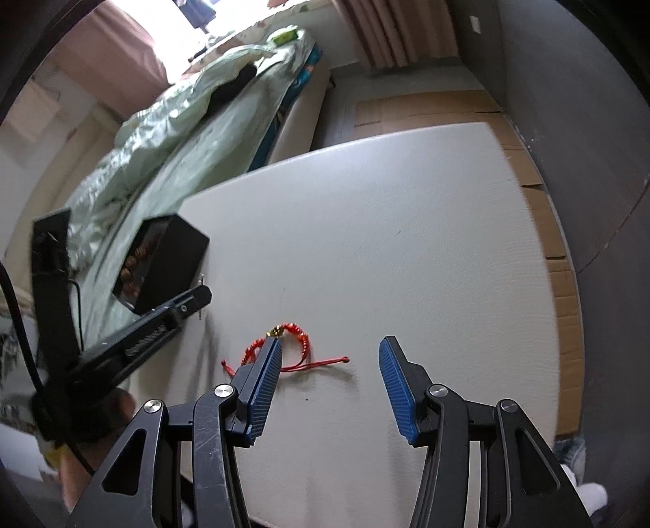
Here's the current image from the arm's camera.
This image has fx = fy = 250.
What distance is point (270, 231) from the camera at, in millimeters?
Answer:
231 millimeters.
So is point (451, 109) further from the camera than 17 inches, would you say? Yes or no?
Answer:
Yes.
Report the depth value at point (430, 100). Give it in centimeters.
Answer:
85.2 centimeters.
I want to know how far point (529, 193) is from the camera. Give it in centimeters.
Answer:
53.5 centimeters.
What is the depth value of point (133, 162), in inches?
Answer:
21.3 inches.
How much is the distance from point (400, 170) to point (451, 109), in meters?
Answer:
0.976 meters.
